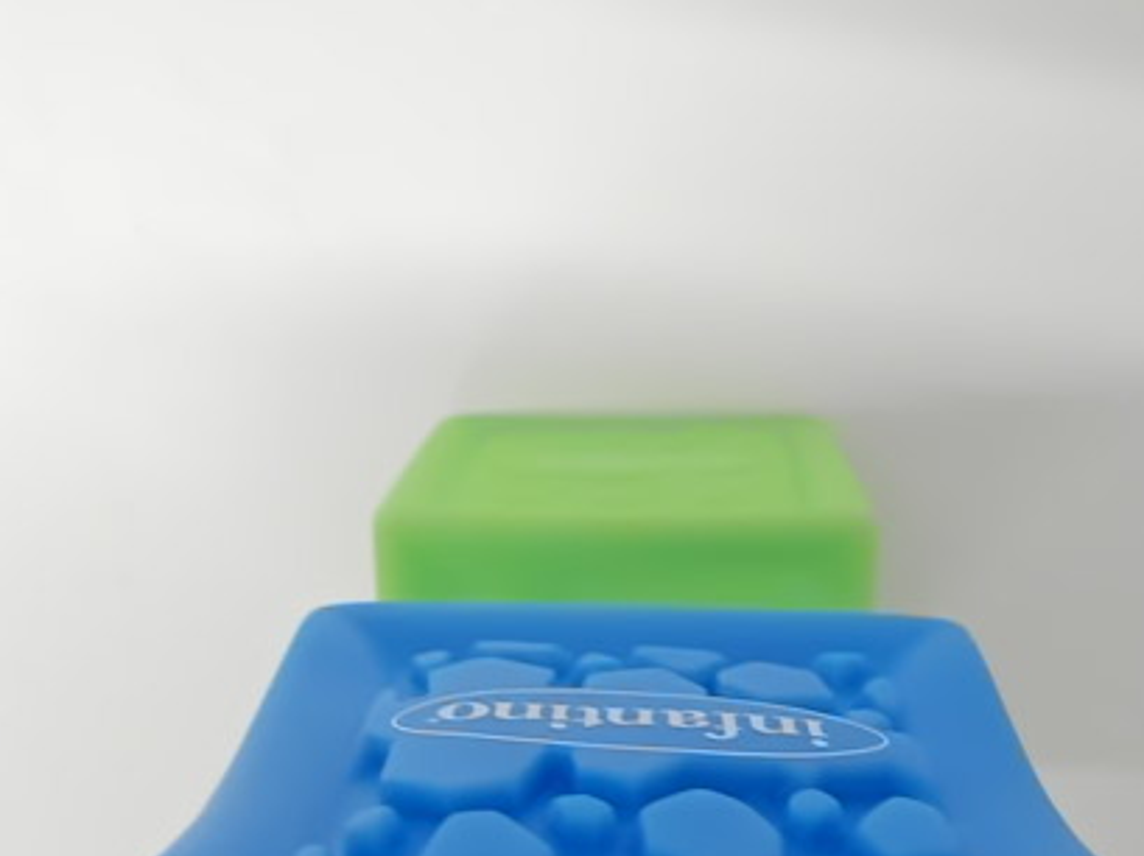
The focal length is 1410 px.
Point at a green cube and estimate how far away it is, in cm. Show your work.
Location: (728, 513)
Opposite edges: (381, 507), (871, 514)
Size in pixels = √((871 - 381)² + (514 - 507)²) = 490 px
Physical size ≈ 5.2 cm
Distance = focal length × physical size / size in pixels = 1410 × 5.2 / 490 = 15.0 cm
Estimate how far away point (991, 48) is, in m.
0.183
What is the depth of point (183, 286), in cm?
19.2
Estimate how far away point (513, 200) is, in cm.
18.9
